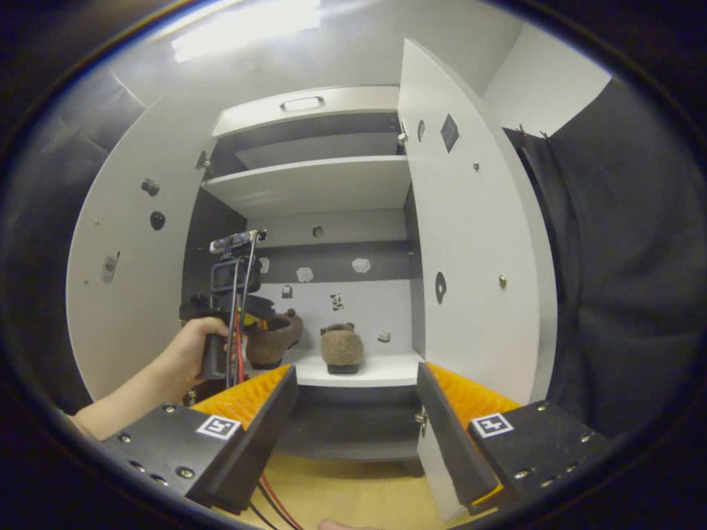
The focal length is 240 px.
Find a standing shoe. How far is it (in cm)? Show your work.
Position in the image: (341, 347)
Edge pixels: (320, 348), (364, 348)
Span in the image = 364 - 320 = 44 px
Physical span ≈ 7.7 cm
Distance from the camera = focal length · physical span / span in the image = 240 · 7.7 / 44 = 42.0 cm
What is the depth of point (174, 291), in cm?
36.7
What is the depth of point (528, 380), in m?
0.095
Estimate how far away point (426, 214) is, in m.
0.322
